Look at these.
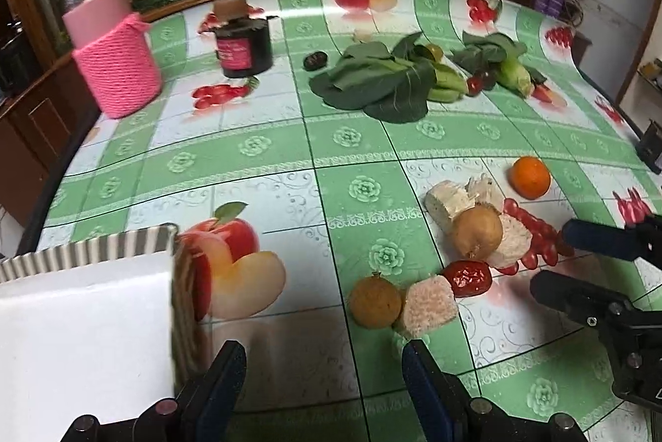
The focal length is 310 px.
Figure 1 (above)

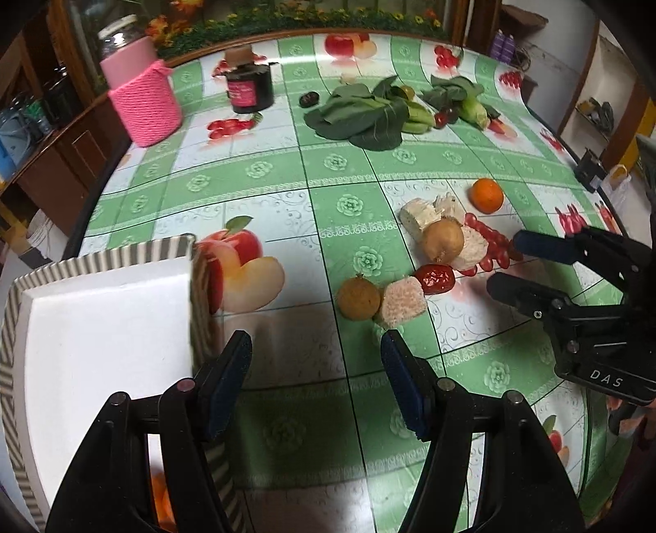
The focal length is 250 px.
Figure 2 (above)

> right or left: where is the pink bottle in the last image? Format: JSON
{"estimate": "left"}
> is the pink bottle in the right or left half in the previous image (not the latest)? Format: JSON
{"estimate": "left"}
